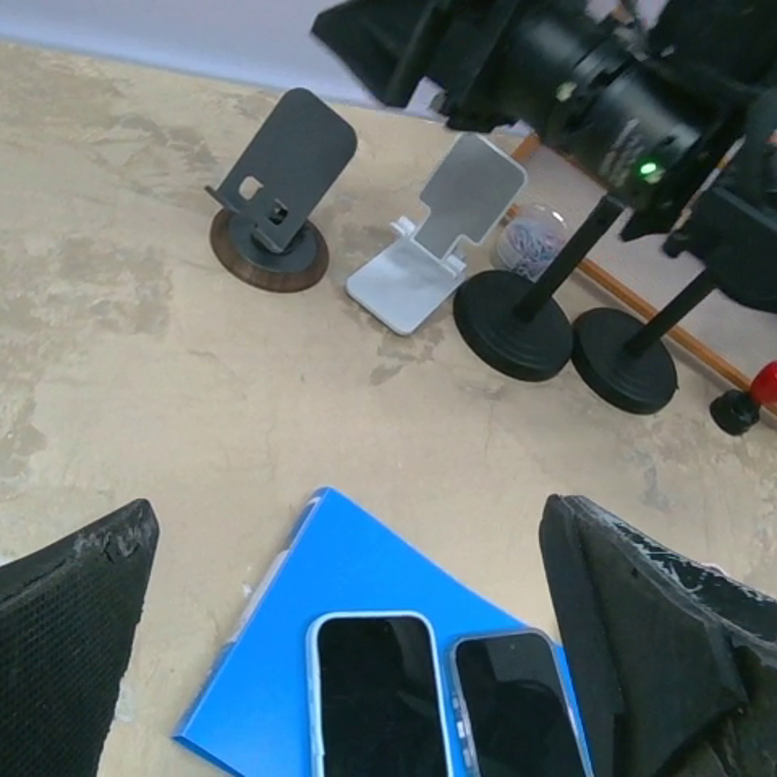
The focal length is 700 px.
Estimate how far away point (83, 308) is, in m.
0.45
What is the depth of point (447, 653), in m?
0.41
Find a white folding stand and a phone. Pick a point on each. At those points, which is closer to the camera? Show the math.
White folding stand: pixel (410, 279), depth ~ 58.1 cm
Phone: pixel (381, 727), depth ~ 36.0 cm
Compare the depths: 36.0 < 58.1
Closer to the camera: phone
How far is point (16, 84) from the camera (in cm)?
53.5
